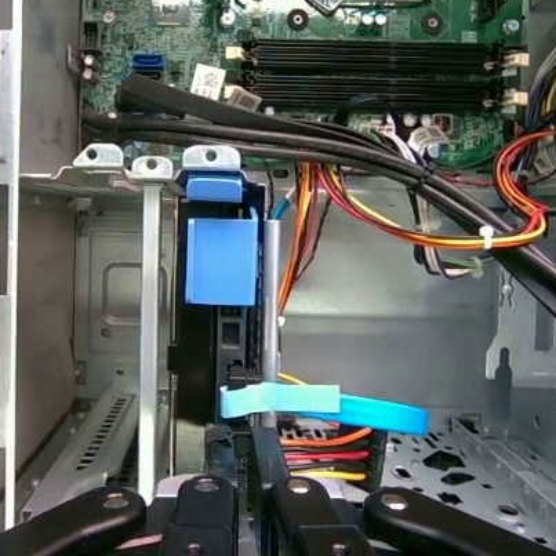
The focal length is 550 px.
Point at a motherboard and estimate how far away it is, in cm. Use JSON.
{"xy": [355, 10], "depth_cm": 30.3}
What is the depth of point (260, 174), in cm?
31.5
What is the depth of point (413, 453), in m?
0.28
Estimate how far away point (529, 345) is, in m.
0.26
